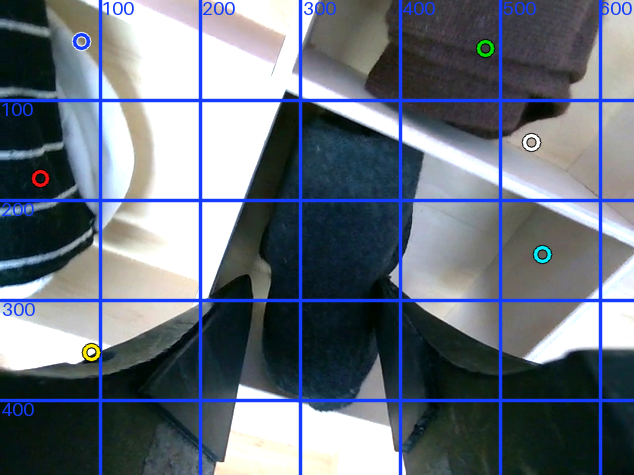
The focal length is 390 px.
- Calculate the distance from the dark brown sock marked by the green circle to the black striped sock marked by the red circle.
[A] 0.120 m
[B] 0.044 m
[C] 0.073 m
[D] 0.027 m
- A
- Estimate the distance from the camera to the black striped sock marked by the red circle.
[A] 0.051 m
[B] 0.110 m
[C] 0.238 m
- B
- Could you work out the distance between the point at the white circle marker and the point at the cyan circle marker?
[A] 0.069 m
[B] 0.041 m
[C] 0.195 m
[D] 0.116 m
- B
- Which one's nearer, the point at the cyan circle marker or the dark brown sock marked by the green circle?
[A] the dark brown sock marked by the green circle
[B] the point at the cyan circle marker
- A
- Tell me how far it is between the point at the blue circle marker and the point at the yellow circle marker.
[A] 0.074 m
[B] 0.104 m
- B
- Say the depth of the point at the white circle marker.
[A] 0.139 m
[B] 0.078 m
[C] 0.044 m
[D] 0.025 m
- A
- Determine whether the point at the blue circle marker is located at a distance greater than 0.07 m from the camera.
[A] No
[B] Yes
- B
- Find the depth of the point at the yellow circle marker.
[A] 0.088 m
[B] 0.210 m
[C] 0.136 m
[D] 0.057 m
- C
